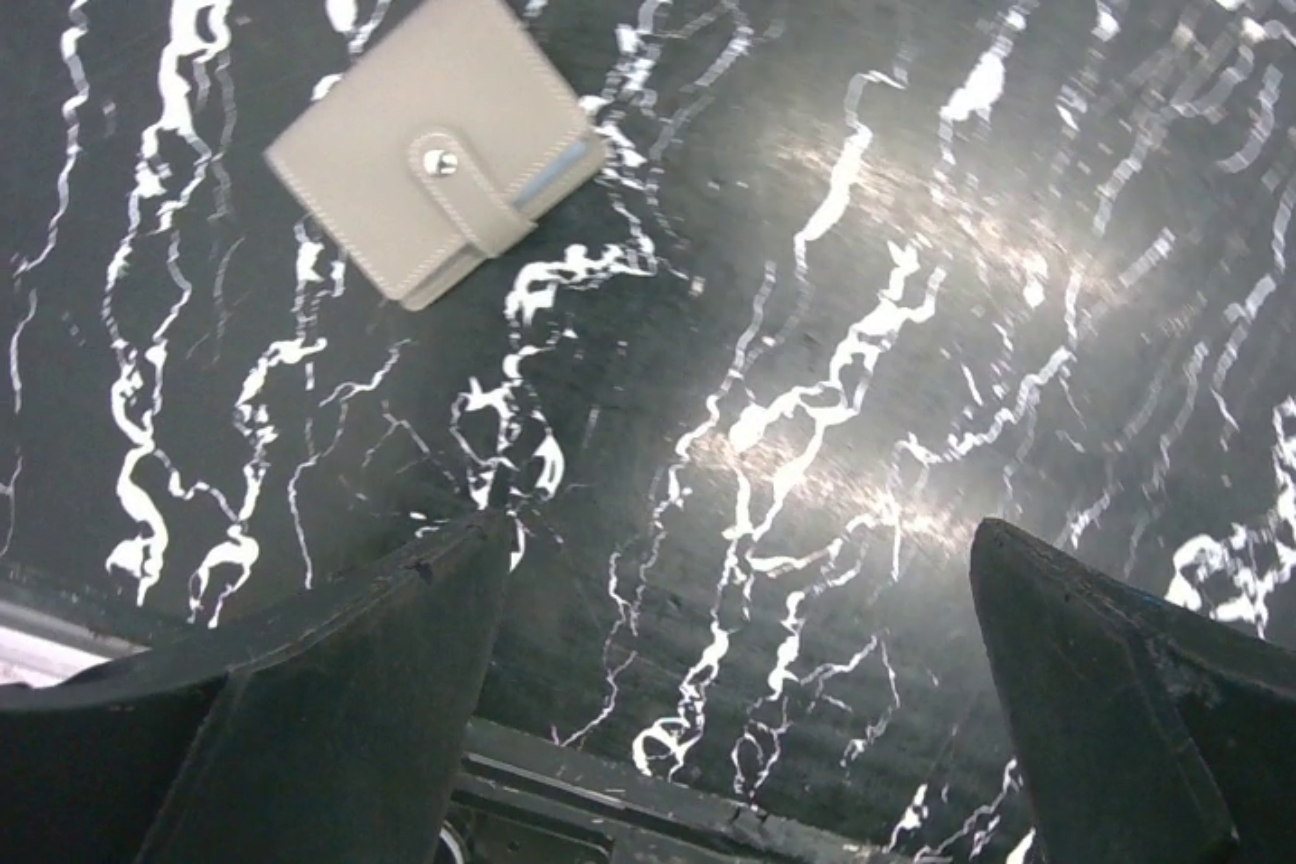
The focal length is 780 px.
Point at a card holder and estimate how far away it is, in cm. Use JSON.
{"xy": [429, 158], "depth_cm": 28.1}
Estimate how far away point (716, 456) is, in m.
0.342
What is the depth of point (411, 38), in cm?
27.6
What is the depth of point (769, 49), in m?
0.297
